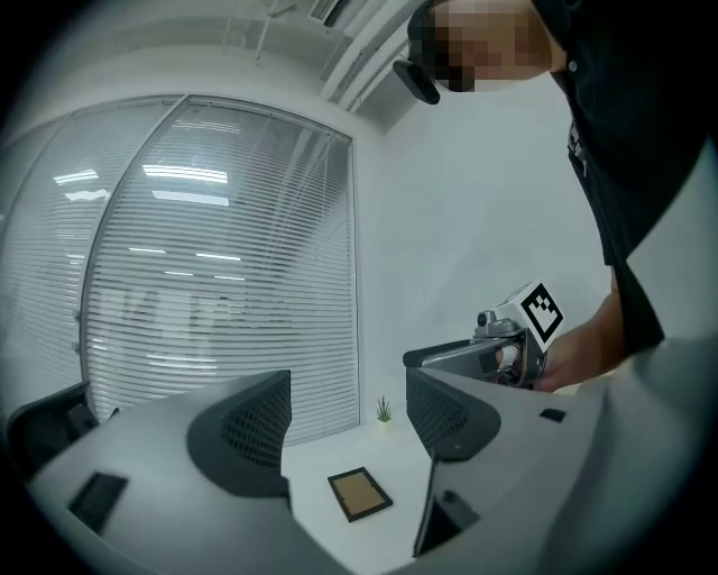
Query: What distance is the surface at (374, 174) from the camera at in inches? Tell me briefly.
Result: 38.9 inches or so.
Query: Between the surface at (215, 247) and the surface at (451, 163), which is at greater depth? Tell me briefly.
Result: My answer is the surface at (451, 163).
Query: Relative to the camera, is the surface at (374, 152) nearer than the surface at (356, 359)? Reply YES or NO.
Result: NO.
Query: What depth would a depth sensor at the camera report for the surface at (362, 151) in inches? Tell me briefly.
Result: Estimated at 38.8 inches.
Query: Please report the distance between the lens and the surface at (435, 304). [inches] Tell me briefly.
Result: The depth is 28.0 inches.
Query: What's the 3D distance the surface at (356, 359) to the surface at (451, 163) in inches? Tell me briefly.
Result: It's about 43.3 inches.
